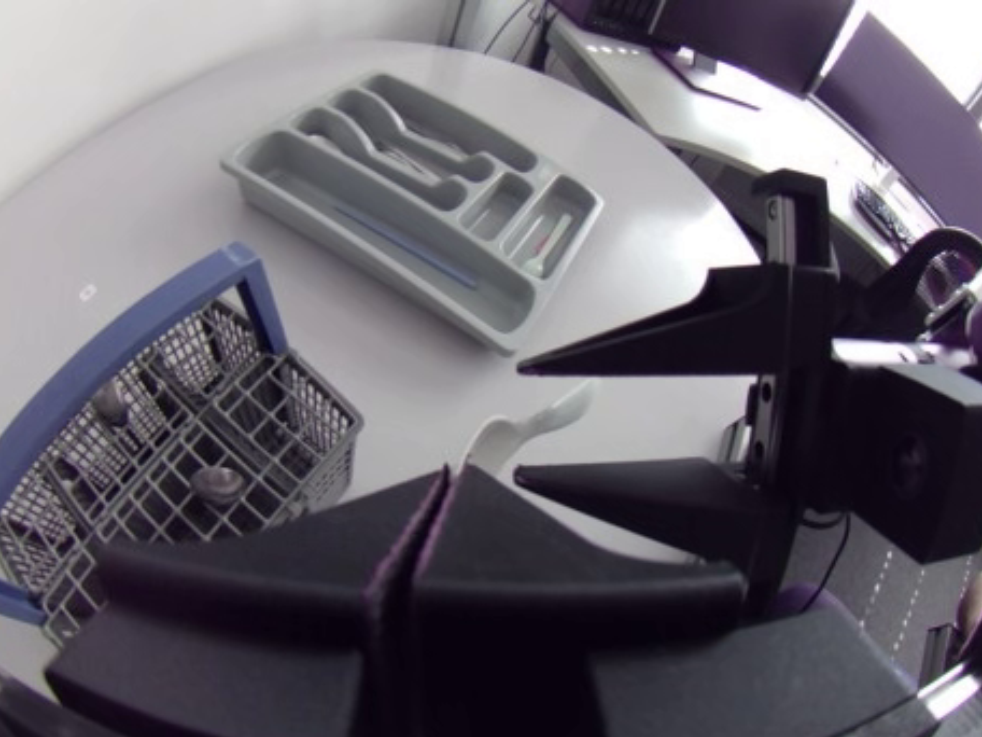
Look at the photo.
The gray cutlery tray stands 5.8 centimeters high.
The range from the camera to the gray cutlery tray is 52.2 centimeters.
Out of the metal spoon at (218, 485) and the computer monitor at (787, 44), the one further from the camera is the computer monitor.
